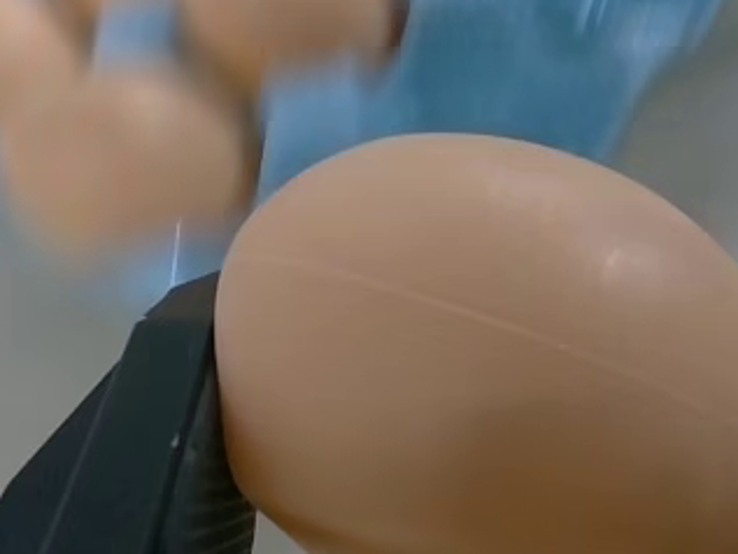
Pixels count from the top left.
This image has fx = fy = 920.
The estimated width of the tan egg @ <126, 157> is 4.1 centimetres.
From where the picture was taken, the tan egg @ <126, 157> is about 15.0 centimetres away.
